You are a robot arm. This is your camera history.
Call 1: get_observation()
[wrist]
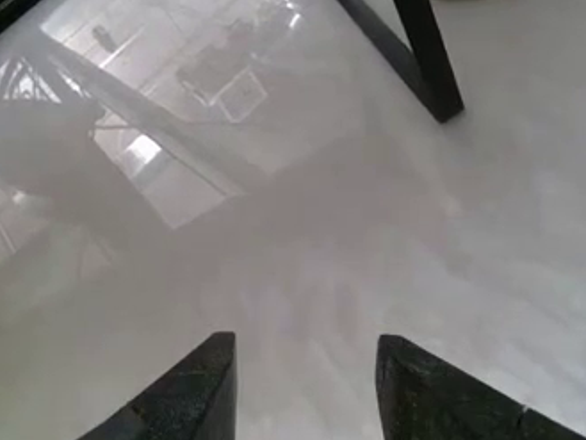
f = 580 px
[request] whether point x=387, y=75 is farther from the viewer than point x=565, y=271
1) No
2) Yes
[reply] 2) Yes
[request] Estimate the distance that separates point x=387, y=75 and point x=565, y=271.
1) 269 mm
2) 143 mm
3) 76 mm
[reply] 2) 143 mm
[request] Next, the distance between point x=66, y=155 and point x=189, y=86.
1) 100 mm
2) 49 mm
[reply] 1) 100 mm
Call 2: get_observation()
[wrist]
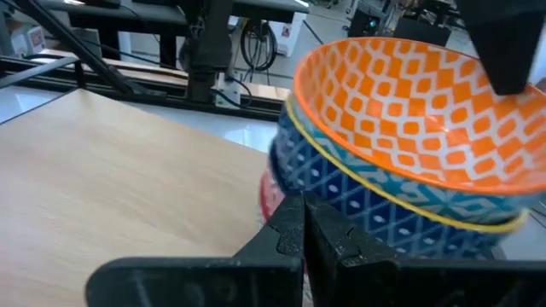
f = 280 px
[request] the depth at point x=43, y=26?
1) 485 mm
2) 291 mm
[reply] 1) 485 mm
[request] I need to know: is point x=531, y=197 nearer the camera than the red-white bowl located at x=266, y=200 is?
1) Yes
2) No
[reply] 1) Yes
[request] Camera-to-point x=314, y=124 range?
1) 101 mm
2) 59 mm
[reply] 1) 101 mm
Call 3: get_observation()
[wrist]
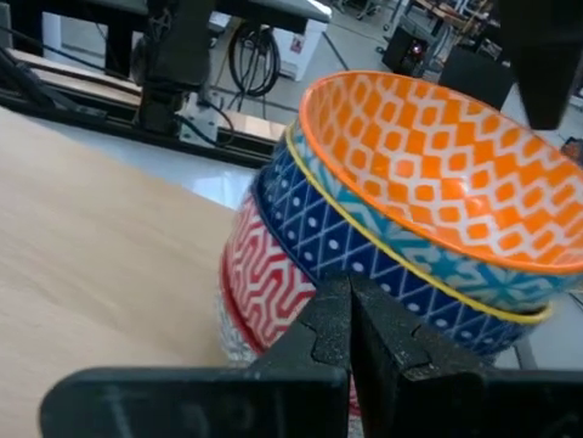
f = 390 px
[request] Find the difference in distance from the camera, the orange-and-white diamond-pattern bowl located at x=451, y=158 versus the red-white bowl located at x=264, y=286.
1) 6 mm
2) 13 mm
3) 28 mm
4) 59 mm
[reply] 4) 59 mm
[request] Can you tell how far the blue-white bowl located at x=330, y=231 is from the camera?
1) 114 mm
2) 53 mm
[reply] 1) 114 mm
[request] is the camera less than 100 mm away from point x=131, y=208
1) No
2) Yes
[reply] 1) No
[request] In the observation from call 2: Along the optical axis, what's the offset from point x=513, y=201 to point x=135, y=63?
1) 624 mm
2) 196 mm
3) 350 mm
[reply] 1) 624 mm
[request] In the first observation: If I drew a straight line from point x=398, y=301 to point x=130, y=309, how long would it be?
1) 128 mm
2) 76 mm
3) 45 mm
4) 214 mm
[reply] 1) 128 mm
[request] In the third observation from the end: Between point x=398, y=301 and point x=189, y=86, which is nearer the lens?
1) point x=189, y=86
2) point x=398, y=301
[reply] 2) point x=398, y=301
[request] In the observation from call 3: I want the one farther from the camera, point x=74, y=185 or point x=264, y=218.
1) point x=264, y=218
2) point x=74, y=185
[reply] 2) point x=74, y=185
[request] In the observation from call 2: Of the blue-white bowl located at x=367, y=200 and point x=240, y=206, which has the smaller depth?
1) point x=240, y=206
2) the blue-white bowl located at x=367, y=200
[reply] 2) the blue-white bowl located at x=367, y=200
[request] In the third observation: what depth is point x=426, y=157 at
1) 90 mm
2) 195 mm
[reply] 2) 195 mm
